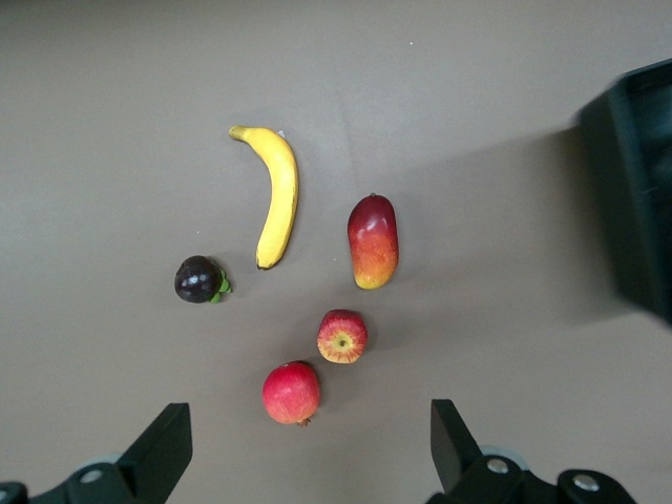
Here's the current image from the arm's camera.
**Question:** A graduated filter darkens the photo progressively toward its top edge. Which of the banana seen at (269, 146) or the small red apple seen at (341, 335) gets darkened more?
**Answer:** The banana.

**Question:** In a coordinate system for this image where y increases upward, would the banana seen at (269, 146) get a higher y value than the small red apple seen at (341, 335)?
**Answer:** Yes.

